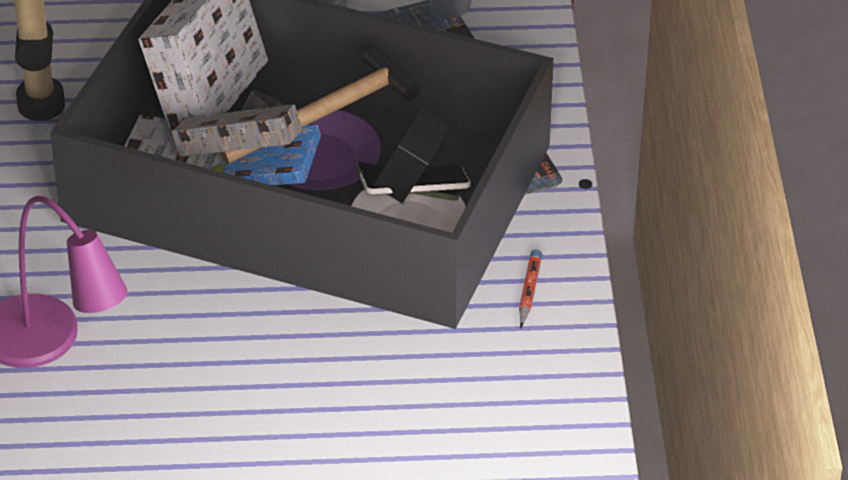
distance from the marker at column 529, row 285 to the hammer at column 351, row 93 is roughly 0.4m
Lengthwise, the box at column 237, row 130 comes in at around 0.2m.
